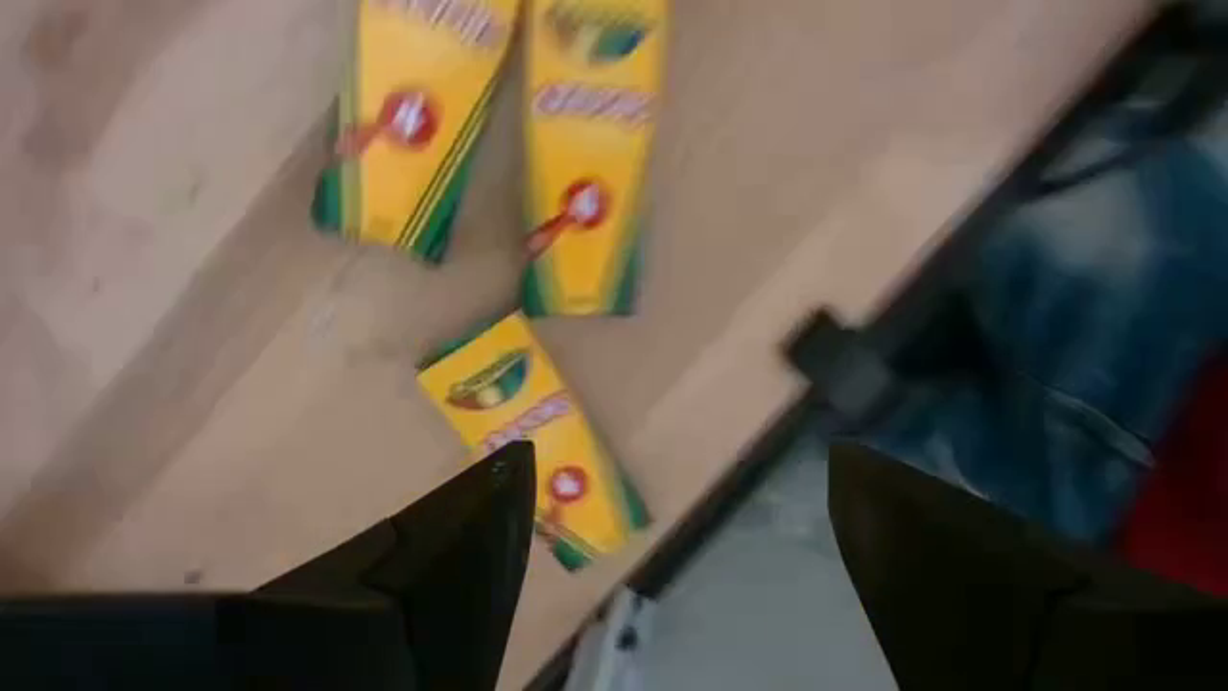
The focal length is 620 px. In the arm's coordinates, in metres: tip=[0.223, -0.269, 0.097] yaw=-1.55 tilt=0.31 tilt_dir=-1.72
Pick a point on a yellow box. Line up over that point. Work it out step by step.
Yellow box: pixel (492, 382)
Spot straight below the gripper: (569, 312)
Gap right in the picture ≈ -0.024 m
Gap up in the picture ≈ -0.020 m
Picture right, in the arm's axes = (cos(yaw), sin(yaw)) = (cos(-1.55), sin(-1.55)) = (0.021, -1.000)
Picture up, in the arm's axes = (-sin(yaw), cos(yaw)) = (1.000, 0.021)
Move = gap right × picture right + gap up × picture up = -0.024 × (0.021, -1.000) + (-0.020) × (1.000, 0.021) = (-0.021, 0.024) m
Target = tip + move = (0.223, -0.269) + (-0.021, 0.024) = (0.202, -0.245) m
Length of the move = √((-0.021)² + 0.024²) = 0.032 m
Lined up already (within 0.02 m)? 0.032 ≥ 0.02, so no
